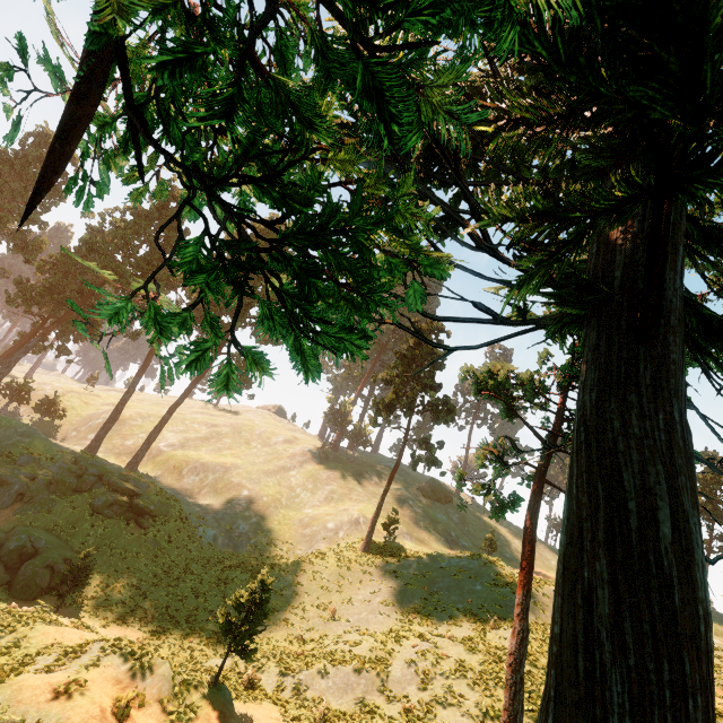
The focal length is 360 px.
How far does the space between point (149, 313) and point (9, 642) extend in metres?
18.6

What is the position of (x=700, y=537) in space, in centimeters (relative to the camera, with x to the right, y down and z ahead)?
(368, 191, 392)

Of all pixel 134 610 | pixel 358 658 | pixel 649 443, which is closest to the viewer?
pixel 649 443

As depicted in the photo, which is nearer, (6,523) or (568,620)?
(568,620)

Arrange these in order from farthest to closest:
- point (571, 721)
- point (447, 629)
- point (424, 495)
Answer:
1. point (424, 495)
2. point (447, 629)
3. point (571, 721)

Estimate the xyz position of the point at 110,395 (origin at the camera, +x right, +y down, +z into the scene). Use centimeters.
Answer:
(-4413, 605, 6347)

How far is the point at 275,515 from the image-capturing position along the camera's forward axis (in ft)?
126

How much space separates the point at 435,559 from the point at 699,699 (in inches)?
1197

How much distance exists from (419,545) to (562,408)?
30.3 meters

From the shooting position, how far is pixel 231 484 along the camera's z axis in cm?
4188

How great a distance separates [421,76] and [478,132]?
29.8ft

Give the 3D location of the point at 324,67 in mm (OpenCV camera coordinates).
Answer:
(-118, -944, 1160)

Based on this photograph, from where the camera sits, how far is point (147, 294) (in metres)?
1.56

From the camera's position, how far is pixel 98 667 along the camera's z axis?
1094cm

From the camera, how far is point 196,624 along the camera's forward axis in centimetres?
2297

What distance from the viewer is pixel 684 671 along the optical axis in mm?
3361

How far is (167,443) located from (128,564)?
22336 millimetres

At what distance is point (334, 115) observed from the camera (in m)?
1.62

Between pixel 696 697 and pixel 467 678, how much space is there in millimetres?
17336

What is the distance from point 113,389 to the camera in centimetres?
7100

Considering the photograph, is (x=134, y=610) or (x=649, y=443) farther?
(x=134, y=610)

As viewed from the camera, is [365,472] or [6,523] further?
[365,472]

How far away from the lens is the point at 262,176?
176cm
